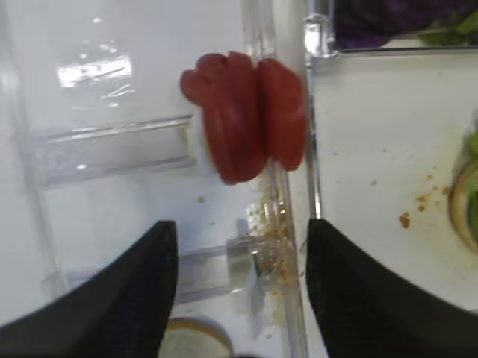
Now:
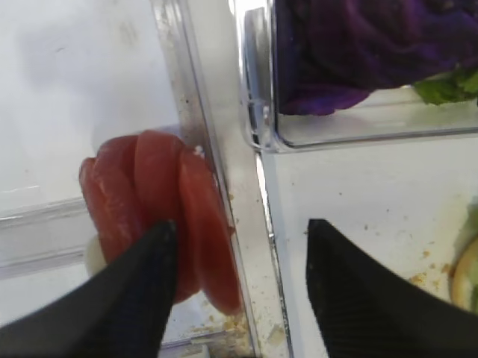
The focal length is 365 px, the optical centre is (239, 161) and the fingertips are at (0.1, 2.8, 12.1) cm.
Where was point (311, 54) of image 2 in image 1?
[351, 6]
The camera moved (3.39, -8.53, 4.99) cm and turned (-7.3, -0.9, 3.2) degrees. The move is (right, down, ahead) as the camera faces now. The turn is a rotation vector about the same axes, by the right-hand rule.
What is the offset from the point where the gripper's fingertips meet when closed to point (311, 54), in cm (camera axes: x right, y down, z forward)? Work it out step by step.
Match in image 1: (351, 6)
Lens distortion: small
Without the rotation = (351, 6) rotated by (7.3, 0.9, -3.2) degrees = (354, -60)
Disparity in y = -60 - 54 = -114 px
Pixels from centre = -60 - 161 = -221 px
Depth = (focal length * move down - pixels from centre * move ahead) / disparity = (365 * (-8.53) - (-221) * 4.99) / (-114) = (-3113.45 - (-1102.79)) / (-114) = -2010.66 / (-114) = 17.6 cm
Right of the camera = (x - centre x) * depth / focal length = (311 - 239) * 17.6 / 365 = 3.5 cm
Down from the camera = (y - centre y) * depth / focal length = (54 - 161) * 17.6 / 365 = -5.2 cm
From the fingertips = (right, down, depth) - fingertips = (3.5, -5.2, 17.6) - (0.1, 2.8, 12.1) = (3.4, -8.0, 5.5) cm
Is that point where the fingertips would close? no
